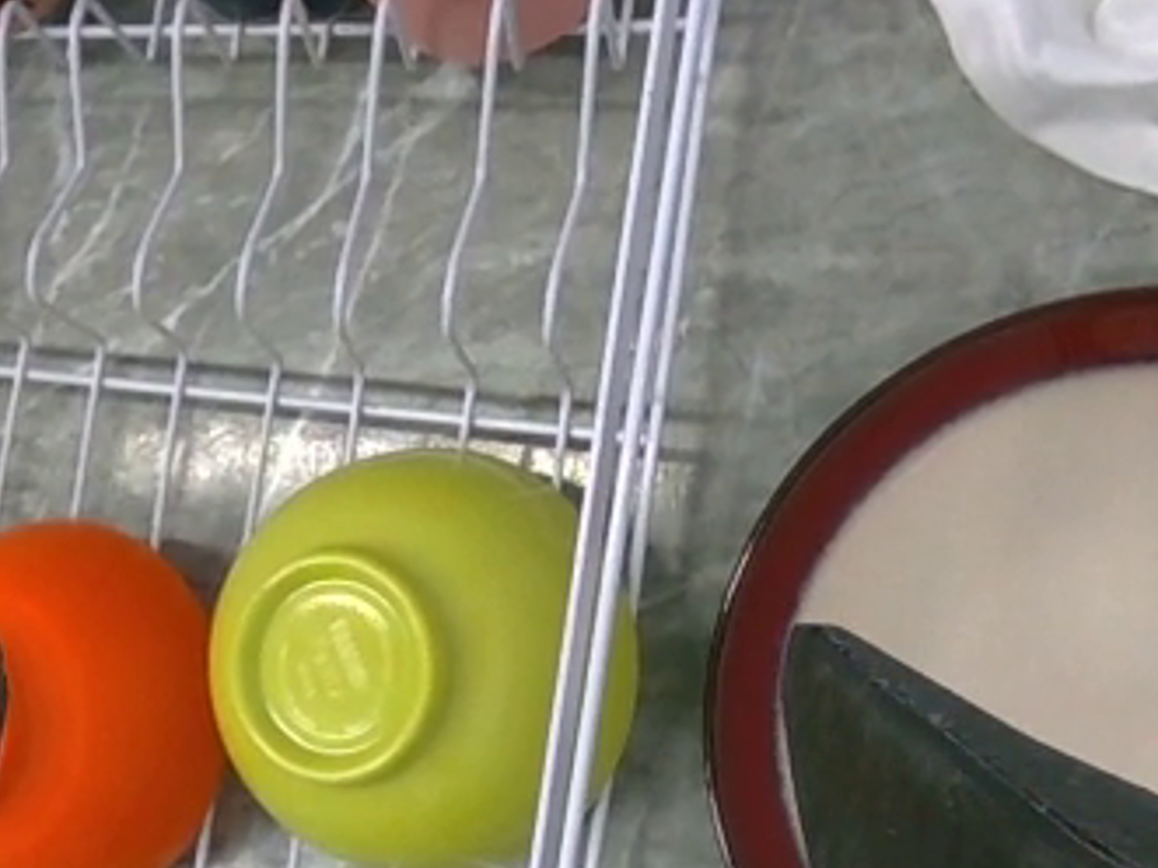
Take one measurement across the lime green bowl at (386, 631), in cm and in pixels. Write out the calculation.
True span: about 9.8 cm
Opposite edges: (355, 859), (413, 454)
Span in pixels = sqrt((413 - 355)^2 + (859 - 454)^2) = 409 px
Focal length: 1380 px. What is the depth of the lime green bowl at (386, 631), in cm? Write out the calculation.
Depth = focal length * true span / span in pixels = 1380 * 9.8 / 409 = 33.1 cm
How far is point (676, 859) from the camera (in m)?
0.359
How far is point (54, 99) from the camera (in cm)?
46.7
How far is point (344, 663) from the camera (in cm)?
31.0
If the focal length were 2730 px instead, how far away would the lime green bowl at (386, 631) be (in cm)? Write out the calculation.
Depth = focal length * true span / span in pixels = 2730 * 9.8 / 409 = 65.4 cm
